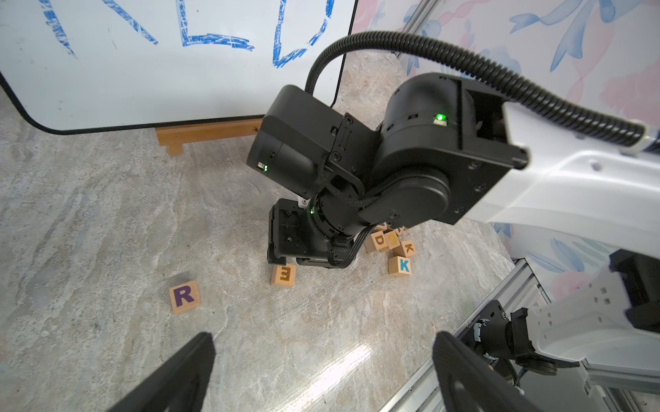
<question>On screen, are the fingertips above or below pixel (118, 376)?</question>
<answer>Above.</answer>
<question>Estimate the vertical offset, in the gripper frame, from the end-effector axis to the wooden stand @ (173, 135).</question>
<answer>3.1 centimeters up.</answer>
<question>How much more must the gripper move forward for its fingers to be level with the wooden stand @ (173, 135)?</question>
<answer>26.5 centimeters.</answer>
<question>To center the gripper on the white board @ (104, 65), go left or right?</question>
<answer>Left.</answer>
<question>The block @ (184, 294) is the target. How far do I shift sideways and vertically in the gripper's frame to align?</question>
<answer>17.1 centimeters left; 12.4 centimeters down.</answer>
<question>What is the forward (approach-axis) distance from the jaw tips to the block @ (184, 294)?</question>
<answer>14.6 centimeters.</answer>
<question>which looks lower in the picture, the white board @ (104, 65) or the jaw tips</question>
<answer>The jaw tips.</answer>
